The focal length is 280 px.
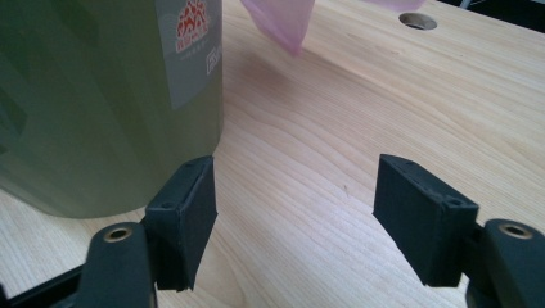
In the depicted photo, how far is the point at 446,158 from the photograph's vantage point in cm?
22.0

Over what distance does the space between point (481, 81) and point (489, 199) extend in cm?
15.3

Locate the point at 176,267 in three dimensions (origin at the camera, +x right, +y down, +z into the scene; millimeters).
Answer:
(-23, 27, 67)

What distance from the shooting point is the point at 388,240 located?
17.5cm

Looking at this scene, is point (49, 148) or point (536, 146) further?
point (536, 146)

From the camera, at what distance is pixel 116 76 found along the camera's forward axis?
112 mm

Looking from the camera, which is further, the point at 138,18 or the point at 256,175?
the point at 256,175

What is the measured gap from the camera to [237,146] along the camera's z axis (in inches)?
8.67

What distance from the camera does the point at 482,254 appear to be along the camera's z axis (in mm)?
60

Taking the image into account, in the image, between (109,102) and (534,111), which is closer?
(109,102)

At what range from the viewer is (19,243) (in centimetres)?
16.7

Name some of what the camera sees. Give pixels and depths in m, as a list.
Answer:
- bin wall (97,109): 0.118 m
- label (189,44): 0.131 m

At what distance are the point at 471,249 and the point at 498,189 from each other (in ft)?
0.600

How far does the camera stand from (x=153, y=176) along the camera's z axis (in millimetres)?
168

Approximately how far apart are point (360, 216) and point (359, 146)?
0.062 metres

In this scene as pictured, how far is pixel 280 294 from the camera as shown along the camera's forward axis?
6.06 inches

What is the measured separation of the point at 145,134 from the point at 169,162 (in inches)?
1.25

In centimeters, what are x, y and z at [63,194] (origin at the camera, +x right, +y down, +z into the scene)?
(-11.4, 2.2, 15.2)
